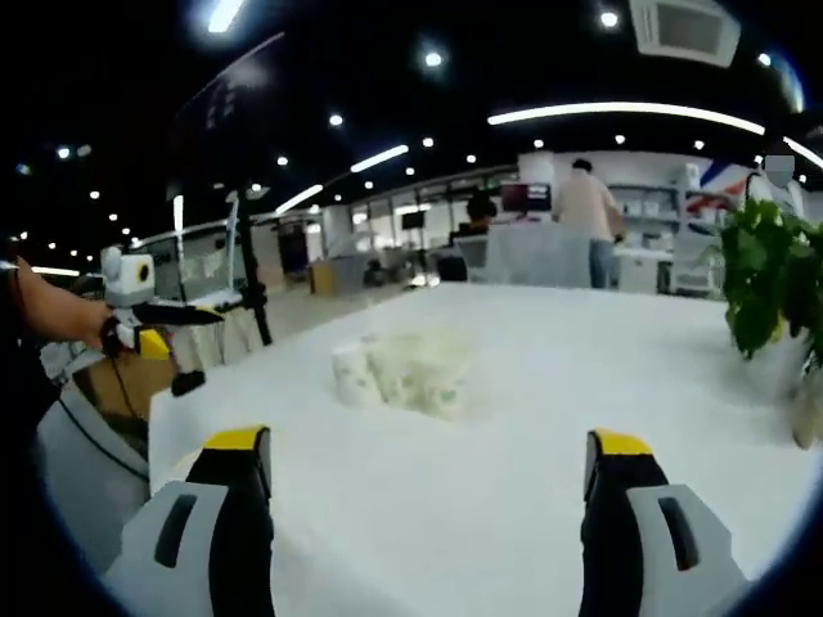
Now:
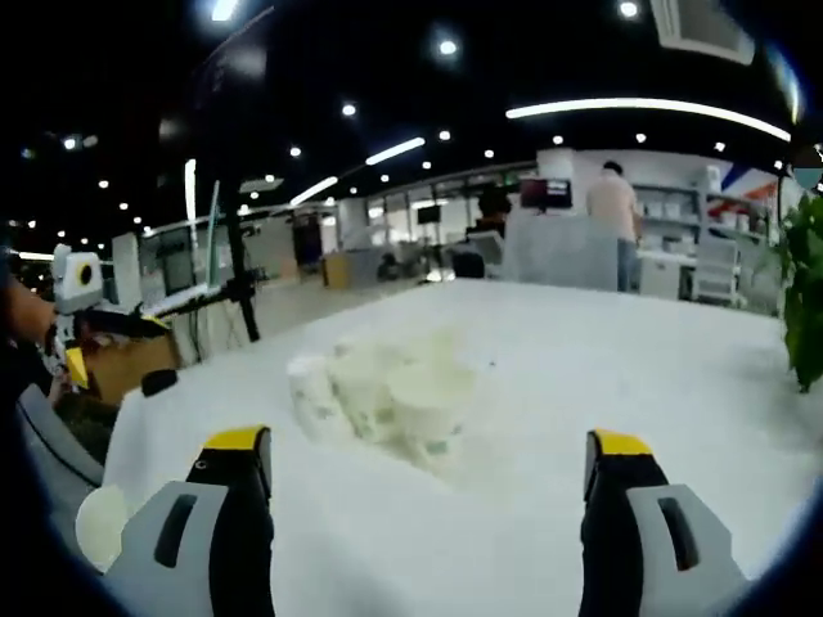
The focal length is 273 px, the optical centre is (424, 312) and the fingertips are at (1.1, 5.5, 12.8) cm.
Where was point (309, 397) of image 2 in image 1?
[351, 374]
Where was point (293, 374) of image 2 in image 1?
[338, 353]
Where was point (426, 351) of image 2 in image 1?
[423, 352]
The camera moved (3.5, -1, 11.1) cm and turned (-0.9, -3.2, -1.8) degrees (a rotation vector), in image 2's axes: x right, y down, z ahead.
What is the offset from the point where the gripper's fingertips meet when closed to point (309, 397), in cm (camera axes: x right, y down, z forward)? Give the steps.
Match in image 1: (351, 374)
Lens distortion: too large to triangulate
Depth by eye ≈ 23.9 cm
Right of the camera ≈ -11.1 cm
Down from the camera ≈ 8.3 cm
Offset = (right, down, depth) - fingertips = (-11.1, 8.3, 23.9) - (1.1, 5.5, 12.8) = (-12.2, 2.8, 11.1) cm
Between the fingers? no
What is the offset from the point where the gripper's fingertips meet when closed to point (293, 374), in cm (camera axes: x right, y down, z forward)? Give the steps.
Match in image 1: (338, 353)
Lens distortion: too large to triangulate
Depth by eye ≈ 23.6 cm
Right of the camera ≈ -12.5 cm
Down from the camera ≈ 6.0 cm
Offset = (right, down, depth) - fingertips = (-12.5, 6.0, 23.6) - (1.1, 5.5, 12.8) = (-13.6, 0.5, 10.8) cm
Between the fingers? no
